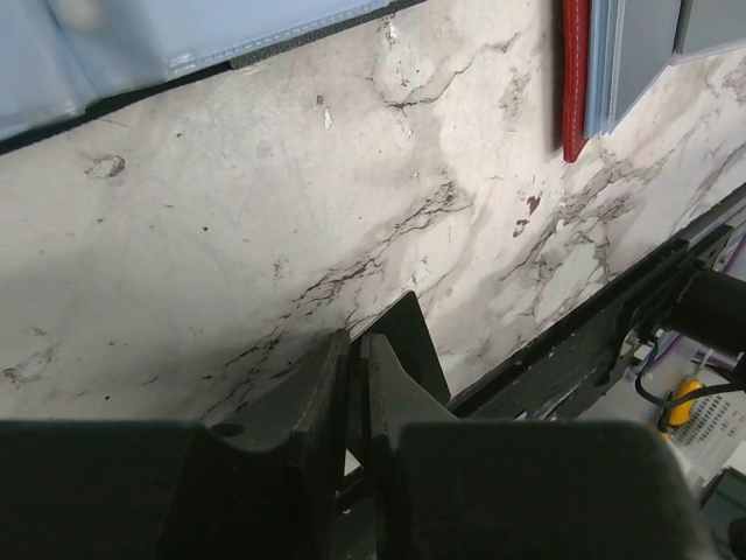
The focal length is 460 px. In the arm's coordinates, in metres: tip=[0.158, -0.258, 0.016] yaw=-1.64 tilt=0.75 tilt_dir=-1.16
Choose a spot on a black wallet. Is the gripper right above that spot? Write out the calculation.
Black wallet: at (250, 58)
Going straight down, the gripper lands at: (356, 343)
Offset right in the image ≈ -0.024 m
Offset up in the image ≈ 0.086 m
Image right, in the arm's axes = (cos(yaw), sin(yaw)) = (cos(-1.64), sin(-1.64)) = (-0.069, -0.998)
Image up, in the arm's axes = (-sin(yaw), cos(yaw)) = (0.998, -0.069)
Move = offset right * image right + offset up * image up = -0.024 * (-0.069, -0.998) + 0.086 * (0.998, -0.069) = (0.087, 0.018) m
Target = tip + move = (0.158, -0.258) + (0.087, 0.018) = (0.245, -0.240) m
Length of the move = sqrt(0.087^2 + 0.018^2) = 0.089 m
Lined up (within 0.02 m)? 0.089 >= 0.02, so no
